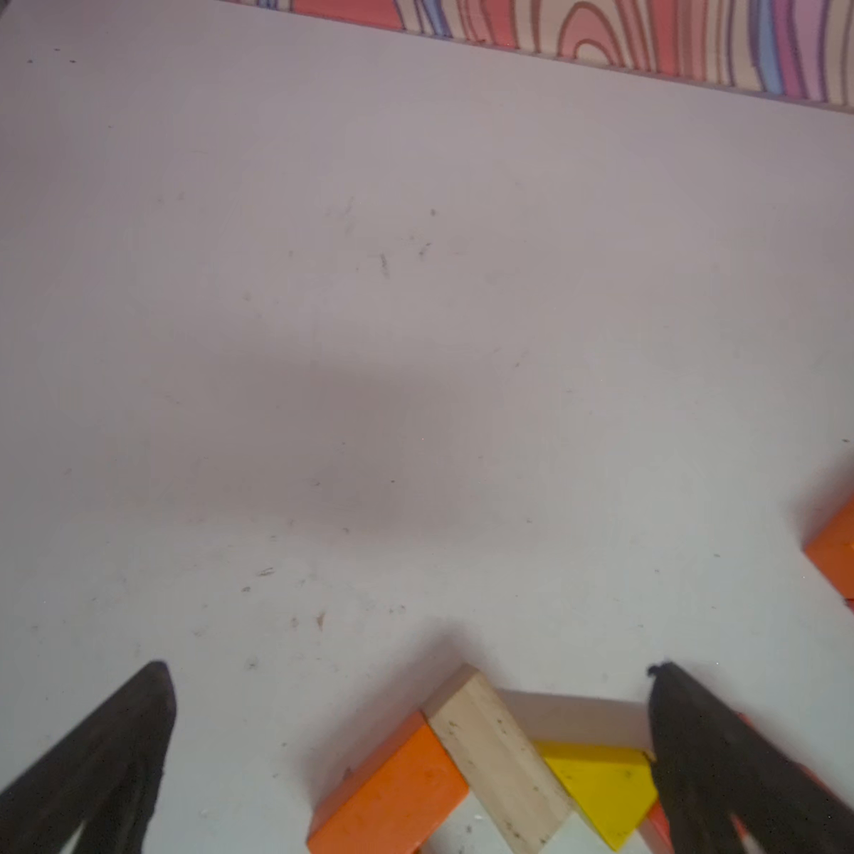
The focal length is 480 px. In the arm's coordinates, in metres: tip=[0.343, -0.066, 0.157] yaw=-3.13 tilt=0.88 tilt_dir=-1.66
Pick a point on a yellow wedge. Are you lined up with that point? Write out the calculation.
Yellow wedge: pixel (601, 792)
Going straight down, the gripper lands at: (368, 661)
Offset right in the image ≈ 0.091 m
Offset up in the image ≈ -0.044 m
Image right, in the arm's axes = (cos(yaw), sin(yaw)) = (cos(-3.13), sin(-3.13)) = (-1.000, -0.012)
Image up, in the arm's axes = (-sin(yaw), cos(yaw)) = (0.012, -1.000)
Move = offset right × image right + offset up × image up = 0.091 × (-1.000, -0.012) + (-0.044) × (0.012, -1.000) = (-0.092, 0.043) m
New position = tip + move = (0.343, -0.066) + (-0.092, 0.043) = (0.251, -0.023) m
Distance to move = √((-0.092)² + 0.043²) = 0.102 m
Lined up (within 0.02 m)? 0.102 ≥ 0.02, so no
